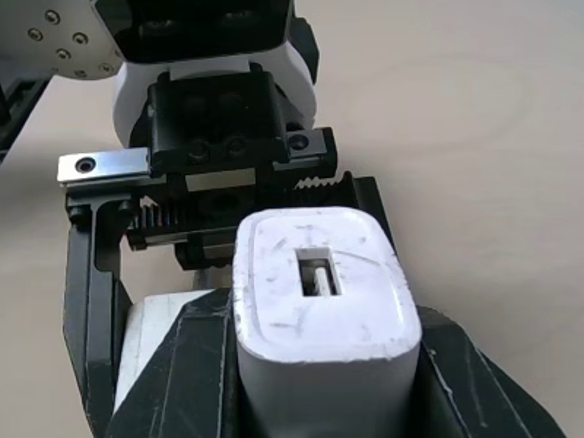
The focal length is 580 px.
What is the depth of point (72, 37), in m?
0.215
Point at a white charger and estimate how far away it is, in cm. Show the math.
Position in the image: (329, 327)
Endpoints: (249, 398), (409, 389)
Size in the image = √((409 - 249)² + (398 - 389)²) = 160 px
Physical size ≈ 1.9 cm
Depth = focal length · physical size / size in the image = 580 · 1.9 / 160 = 6.9 cm
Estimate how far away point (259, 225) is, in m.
0.087
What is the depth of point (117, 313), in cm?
13.4
